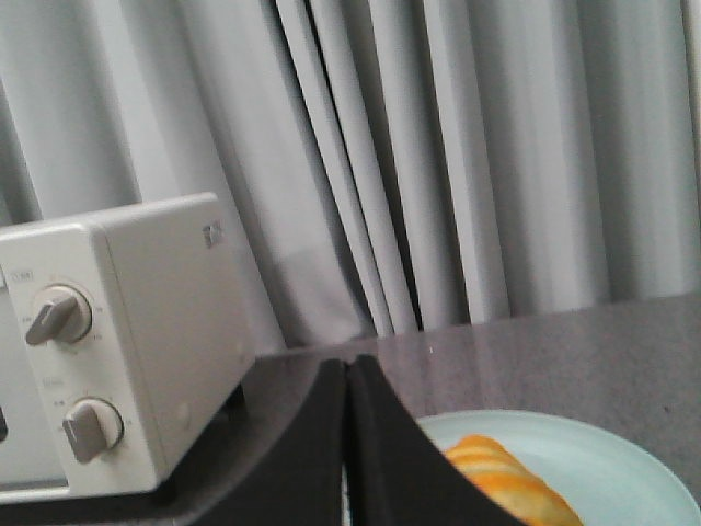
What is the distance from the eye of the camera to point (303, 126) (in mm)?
631

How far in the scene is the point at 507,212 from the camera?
626 millimetres

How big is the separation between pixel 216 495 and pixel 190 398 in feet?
0.232

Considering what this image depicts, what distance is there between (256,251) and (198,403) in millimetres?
300

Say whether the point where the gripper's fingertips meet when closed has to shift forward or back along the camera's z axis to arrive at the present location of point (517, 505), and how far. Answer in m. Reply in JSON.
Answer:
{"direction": "forward", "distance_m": 0.131}

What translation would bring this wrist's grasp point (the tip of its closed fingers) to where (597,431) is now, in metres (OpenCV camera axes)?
(0.145, 0.076, 0.208)

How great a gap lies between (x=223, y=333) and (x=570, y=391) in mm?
287

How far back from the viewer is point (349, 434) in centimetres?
8.7

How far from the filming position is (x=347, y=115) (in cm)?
61.6

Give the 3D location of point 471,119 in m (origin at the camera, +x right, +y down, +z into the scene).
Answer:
(0.130, -0.147, 0.600)

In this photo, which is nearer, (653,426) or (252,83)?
(653,426)

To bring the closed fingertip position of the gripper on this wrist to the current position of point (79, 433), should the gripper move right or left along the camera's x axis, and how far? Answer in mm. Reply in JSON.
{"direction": "left", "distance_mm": 173}

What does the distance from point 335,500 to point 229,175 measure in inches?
24.52

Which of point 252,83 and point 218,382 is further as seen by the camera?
point 252,83

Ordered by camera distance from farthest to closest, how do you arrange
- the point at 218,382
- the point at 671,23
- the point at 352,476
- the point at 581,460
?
the point at 671,23
the point at 218,382
the point at 581,460
the point at 352,476

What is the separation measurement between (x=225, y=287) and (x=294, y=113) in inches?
10.02

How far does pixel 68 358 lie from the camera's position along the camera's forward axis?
350 millimetres

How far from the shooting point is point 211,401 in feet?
1.350

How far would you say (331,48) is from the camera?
0.607 meters

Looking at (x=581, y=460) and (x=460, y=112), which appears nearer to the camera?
(x=581, y=460)

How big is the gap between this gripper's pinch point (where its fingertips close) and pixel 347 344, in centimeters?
52.6

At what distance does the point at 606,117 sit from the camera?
59.7cm

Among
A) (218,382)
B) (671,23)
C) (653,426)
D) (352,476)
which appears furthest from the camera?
(671,23)

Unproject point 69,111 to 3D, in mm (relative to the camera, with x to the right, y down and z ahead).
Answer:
(-349, -172, 661)

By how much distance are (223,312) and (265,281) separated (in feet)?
0.729

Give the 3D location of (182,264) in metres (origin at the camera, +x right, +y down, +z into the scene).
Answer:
(-0.130, 0.010, 0.406)

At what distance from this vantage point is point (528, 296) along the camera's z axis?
2.087ft
